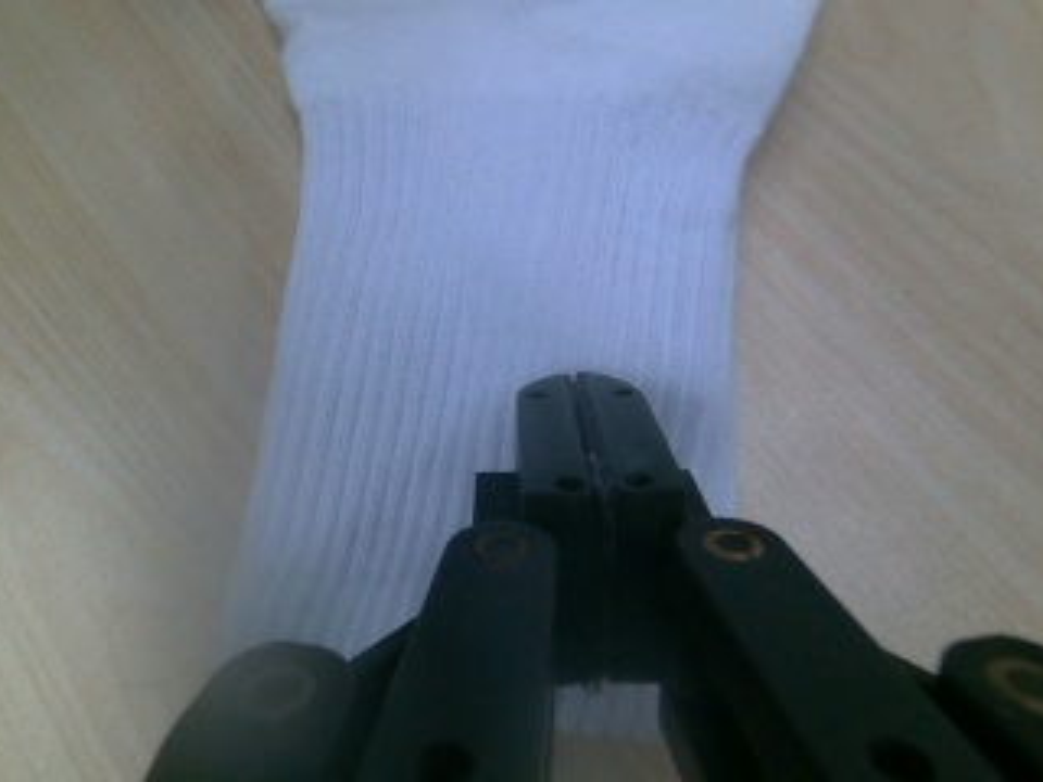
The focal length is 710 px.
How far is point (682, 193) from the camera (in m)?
0.111
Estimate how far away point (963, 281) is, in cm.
11.6
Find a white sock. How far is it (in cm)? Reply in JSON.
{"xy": [532, 131], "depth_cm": 11.6}
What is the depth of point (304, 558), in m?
0.109
